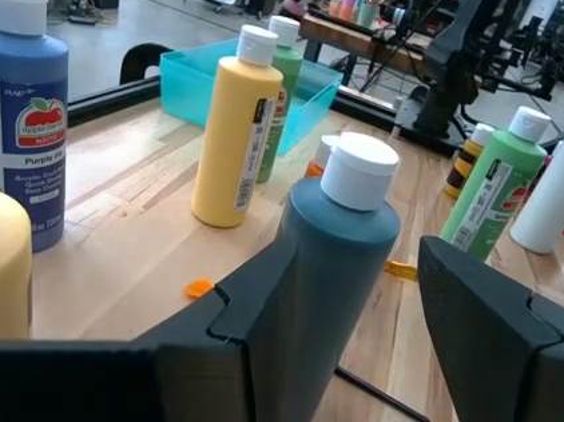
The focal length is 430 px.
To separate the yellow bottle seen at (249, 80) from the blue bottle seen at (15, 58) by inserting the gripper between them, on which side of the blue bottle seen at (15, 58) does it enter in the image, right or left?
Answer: Right.
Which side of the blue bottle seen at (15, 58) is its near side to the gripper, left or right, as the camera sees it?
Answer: Right.
